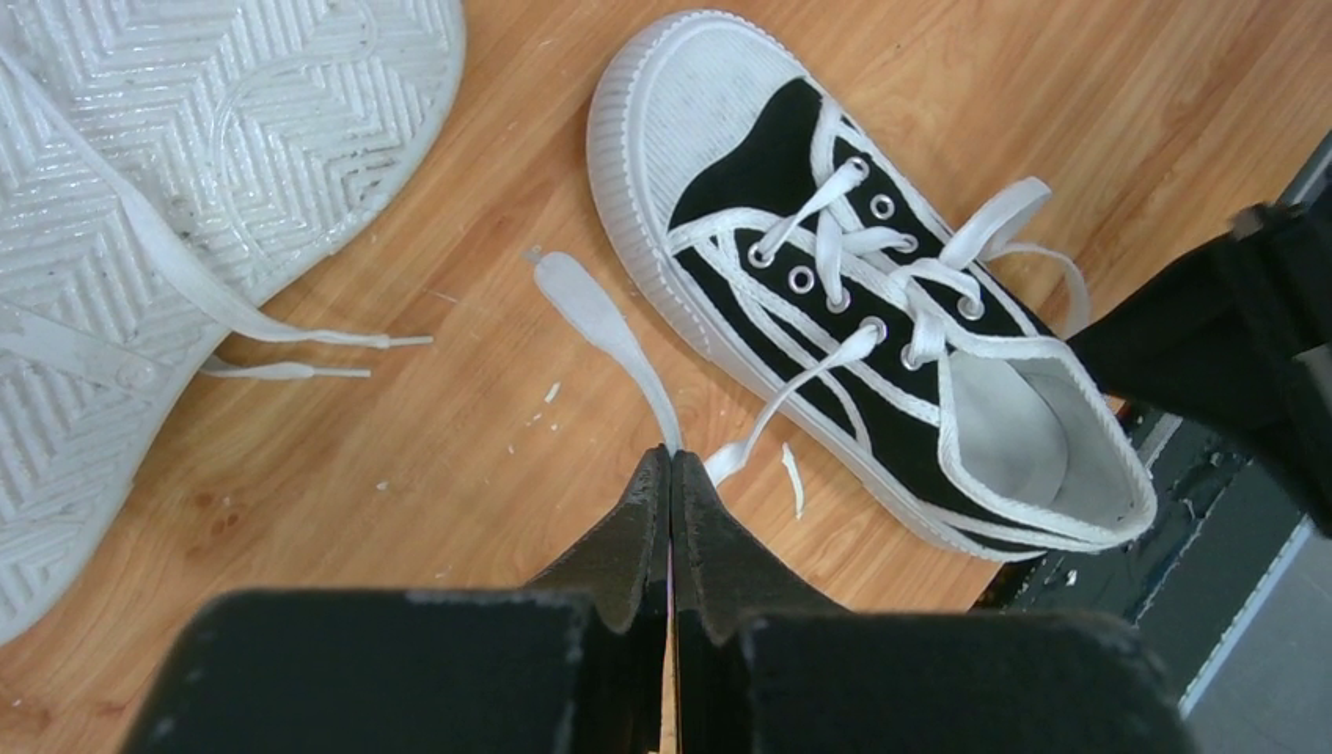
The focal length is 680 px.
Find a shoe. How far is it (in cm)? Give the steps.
Position in the image: (784, 244)
Endpoints: (617, 56), (1156, 505)
Apparent size = sqrt((1156 - 617)^2 + (505 - 56)^2) = 702 px
Real size ≈ 23.1 cm
Distance = focal length * real size / apparent size = 680 * 23.1 / 702 = 22.4 cm
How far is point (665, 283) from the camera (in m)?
0.23
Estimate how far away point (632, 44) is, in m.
0.23
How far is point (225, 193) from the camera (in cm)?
17.8
